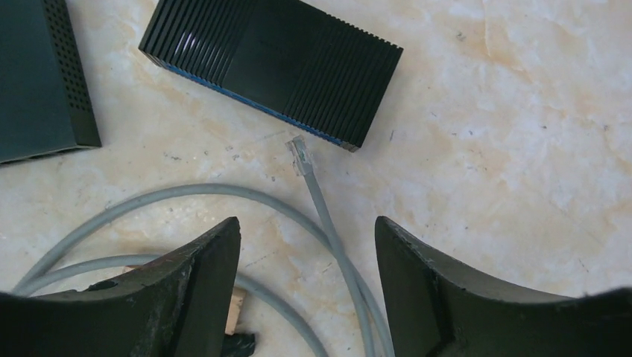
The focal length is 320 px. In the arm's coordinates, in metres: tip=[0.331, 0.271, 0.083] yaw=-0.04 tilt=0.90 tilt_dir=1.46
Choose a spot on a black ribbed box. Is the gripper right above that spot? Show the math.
Black ribbed box: pixel (268, 51)
Spot straight below the gripper: (300, 215)
Error right in the picture ≈ -0.021 m
Error up in the picture ≈ 0.096 m
Picture right, in the arm's axes = (cos(yaw), sin(yaw)) = (cos(-0.04), sin(-0.04)) = (0.999, -0.040)
Picture up, in the arm's axes = (-sin(yaw), cos(yaw)) = (0.040, 0.999)
Move = error right × picture right + error up × picture up = -0.021 × (0.999, -0.040) + 0.096 × (0.040, 0.999) = (-0.017, 0.097) m
Target = tip + move = (0.331, 0.271) + (-0.017, 0.097) = (0.314, 0.368) m
Length of the move = √((-0.017)² + 0.097²) = 0.098 m
Lined up (within 0.02 m)? 0.098 ≥ 0.02, so no
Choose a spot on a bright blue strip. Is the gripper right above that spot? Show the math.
Bright blue strip: pixel (170, 67)
Spot straight below the gripper: (300, 215)
Error right in the picture ≈ -0.080 m
Error up in the picture ≈ 0.089 m
Picture right, in the arm's axes = (cos(yaw), sin(yaw)) = (cos(-0.04), sin(-0.04)) = (0.999, -0.040)
Picture up, in the arm's axes = (-sin(yaw), cos(yaw)) = (0.040, 0.999)
Move = error right × picture right + error up × picture up = -0.080 × (0.999, -0.040) + 0.089 × (0.040, 0.999) = (-0.076, 0.092) m
Target = tip + move = (0.331, 0.271) + (-0.076, 0.092) = (0.255, 0.363) m
Length of the move = √((-0.076)² + 0.092²) = 0.119 m
Lined up (within 0.02 m)? 0.119 ≥ 0.02, so no
